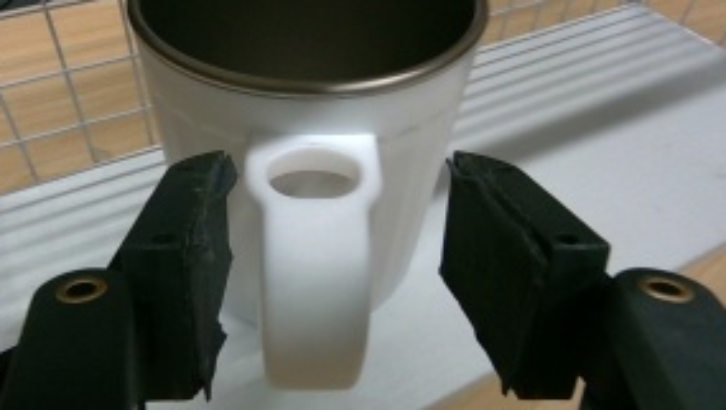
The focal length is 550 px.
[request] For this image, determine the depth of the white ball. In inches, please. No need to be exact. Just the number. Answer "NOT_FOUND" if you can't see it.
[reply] NOT_FOUND
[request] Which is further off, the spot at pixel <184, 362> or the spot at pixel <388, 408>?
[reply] spot at pixel <388, 408>
